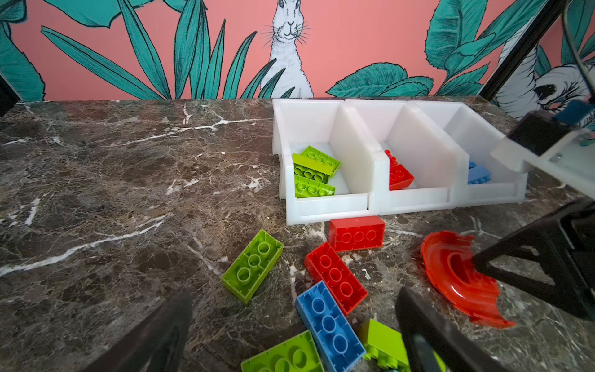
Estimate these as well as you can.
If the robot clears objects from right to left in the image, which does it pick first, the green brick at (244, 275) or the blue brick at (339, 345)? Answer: The blue brick.
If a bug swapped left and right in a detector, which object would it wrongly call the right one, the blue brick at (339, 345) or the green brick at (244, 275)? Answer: The green brick.
